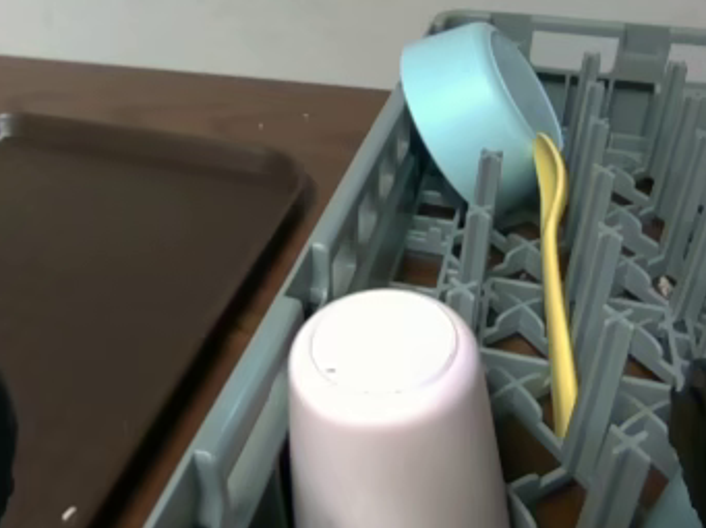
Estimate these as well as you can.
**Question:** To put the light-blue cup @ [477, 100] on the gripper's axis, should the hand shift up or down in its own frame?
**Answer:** Down

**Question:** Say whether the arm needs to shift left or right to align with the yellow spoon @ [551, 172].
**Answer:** right

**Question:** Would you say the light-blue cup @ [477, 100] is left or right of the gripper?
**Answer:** right

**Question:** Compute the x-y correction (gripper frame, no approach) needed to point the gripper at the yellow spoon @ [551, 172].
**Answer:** 11.2 cm to the right, 7.0 cm down

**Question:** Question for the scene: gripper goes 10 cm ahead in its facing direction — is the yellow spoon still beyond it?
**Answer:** Yes

